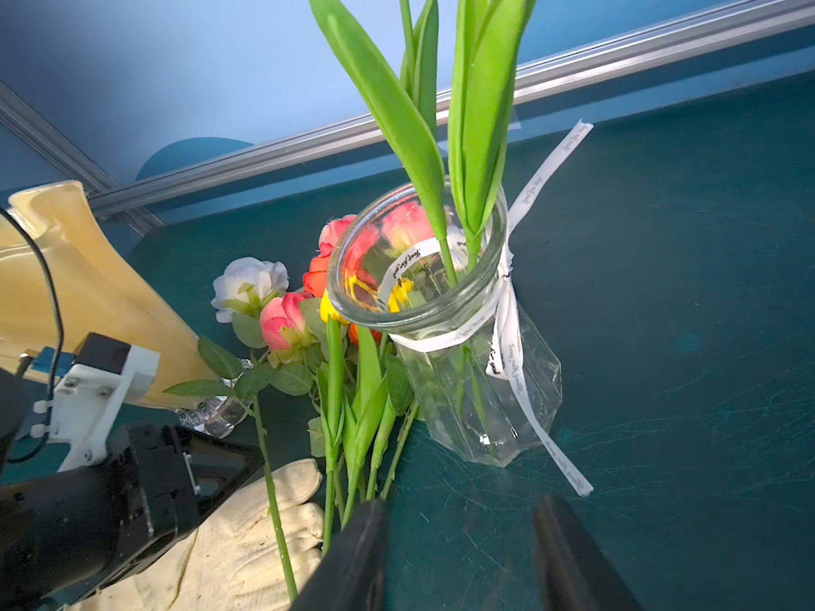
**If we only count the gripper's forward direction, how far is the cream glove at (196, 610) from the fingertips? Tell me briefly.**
Around 10.5 centimeters forward.

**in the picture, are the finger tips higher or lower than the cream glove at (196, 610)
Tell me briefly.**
In the picture, the finger tips appear higher than the cream glove at (196, 610).

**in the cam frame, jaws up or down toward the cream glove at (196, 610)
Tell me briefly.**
Down from the camera's view.

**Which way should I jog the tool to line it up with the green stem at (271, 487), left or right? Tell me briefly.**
It's left for the green stem at (271, 487).

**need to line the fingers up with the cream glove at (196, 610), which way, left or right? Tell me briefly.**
The answer is left.

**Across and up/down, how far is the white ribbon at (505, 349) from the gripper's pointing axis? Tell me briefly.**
Shift 2.8 centimeters right and 2.2 centimeters down.

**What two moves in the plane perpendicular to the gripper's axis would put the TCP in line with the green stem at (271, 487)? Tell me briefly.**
It's 15.5 centimeters left and 17.7 centimeters down.

